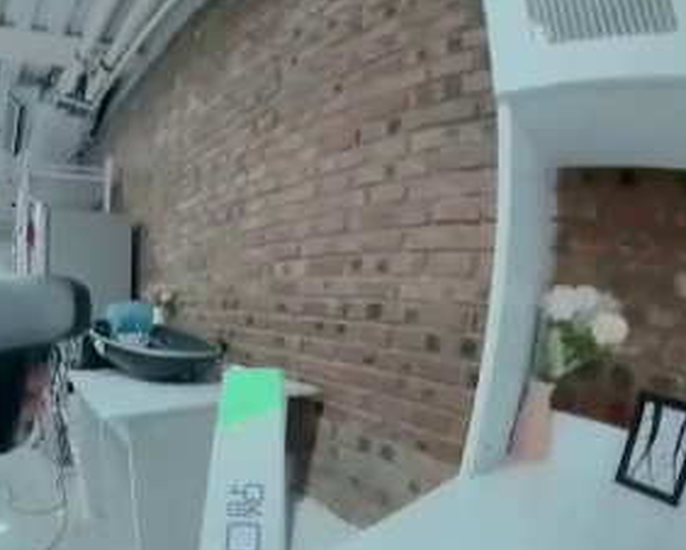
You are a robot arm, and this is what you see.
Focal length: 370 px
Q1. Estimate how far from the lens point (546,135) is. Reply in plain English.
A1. From where the picture was taken, point (546,135) is about 62.1 centimeters away.

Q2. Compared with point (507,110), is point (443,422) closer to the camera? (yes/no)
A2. No

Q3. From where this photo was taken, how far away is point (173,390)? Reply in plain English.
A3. The distance between the camera and point (173,390) comes out to 89.5 centimeters.

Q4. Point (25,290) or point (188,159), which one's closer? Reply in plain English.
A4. When point (188,159) and point (25,290) are compared by distance to the camera, the closer is point (25,290).

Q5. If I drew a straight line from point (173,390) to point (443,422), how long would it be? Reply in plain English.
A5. From point (173,390) to point (443,422) it is 72.1 centimeters.

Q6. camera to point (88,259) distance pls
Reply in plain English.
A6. Point (88,259) lies at roughly 194.0 centimeters from the camera.

